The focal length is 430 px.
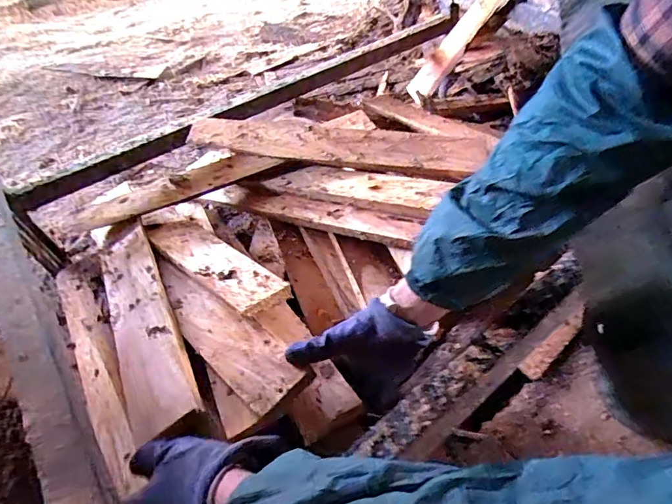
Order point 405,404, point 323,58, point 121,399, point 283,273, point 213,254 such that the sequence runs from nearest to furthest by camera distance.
point 405,404
point 121,399
point 213,254
point 283,273
point 323,58

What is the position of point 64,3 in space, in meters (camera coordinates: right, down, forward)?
(-1.075, -0.993, 1.826)

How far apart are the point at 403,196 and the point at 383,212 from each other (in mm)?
39

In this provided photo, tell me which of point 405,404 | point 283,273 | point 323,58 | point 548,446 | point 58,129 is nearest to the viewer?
point 405,404

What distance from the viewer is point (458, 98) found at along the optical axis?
1.02 meters

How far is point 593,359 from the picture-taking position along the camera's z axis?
456 millimetres

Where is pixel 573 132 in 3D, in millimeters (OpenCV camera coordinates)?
(162, -82, 284)

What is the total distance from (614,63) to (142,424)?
0.55 m

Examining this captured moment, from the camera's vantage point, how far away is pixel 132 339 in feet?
1.84

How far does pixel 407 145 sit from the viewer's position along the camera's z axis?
70.9 cm

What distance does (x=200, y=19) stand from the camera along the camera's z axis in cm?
167.8

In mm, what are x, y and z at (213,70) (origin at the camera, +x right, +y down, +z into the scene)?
(-368, -555, 1358)

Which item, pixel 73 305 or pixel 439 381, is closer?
pixel 439 381

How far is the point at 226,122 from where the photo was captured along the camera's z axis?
2.447ft

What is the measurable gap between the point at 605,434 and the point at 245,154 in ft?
2.08

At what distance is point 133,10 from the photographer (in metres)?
1.84

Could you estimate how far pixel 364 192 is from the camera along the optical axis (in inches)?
25.99

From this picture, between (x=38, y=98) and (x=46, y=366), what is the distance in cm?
129.7

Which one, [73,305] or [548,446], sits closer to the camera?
[548,446]

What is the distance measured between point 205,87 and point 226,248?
83.0 cm

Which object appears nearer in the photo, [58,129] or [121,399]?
[121,399]

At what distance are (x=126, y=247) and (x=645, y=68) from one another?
661mm

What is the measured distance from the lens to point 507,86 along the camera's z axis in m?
1.05
